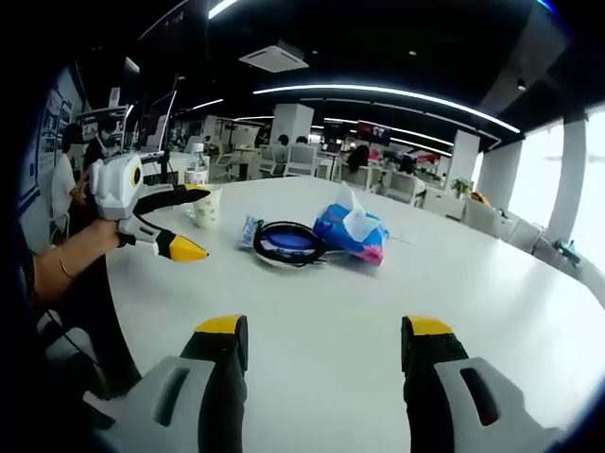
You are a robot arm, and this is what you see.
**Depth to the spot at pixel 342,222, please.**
~0.35 m

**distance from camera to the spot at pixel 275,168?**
~3.25 m

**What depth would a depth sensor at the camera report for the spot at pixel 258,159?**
~3.55 m

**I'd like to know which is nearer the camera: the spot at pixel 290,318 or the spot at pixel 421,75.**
the spot at pixel 290,318

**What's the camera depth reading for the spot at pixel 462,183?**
~2.58 m

